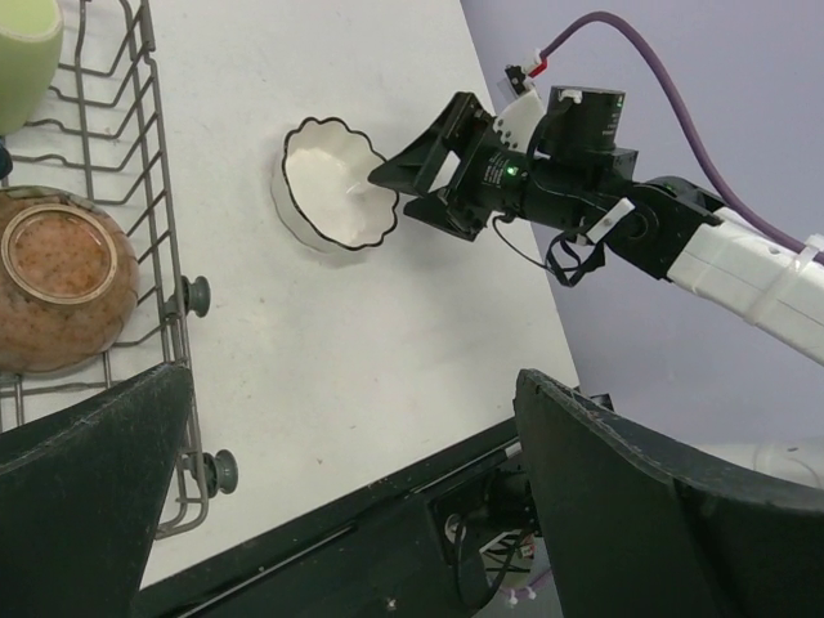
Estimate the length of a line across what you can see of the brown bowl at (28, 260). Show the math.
True size: about 11.7 cm
Opposite edges: (30, 187), (30, 372)
Size in the image = 372 - 187 = 185 px
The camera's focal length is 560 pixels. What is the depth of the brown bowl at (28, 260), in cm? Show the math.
Depth = focal length * true size / size in the image = 560 * 11.7 / 185 = 35.4 cm
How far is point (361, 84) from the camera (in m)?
0.668
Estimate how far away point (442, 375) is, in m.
0.637
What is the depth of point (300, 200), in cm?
55.8
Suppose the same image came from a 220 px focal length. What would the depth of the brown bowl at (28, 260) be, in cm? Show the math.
Depth = focal length * true size / size in the image = 220 * 11.7 / 185 = 13.9 cm
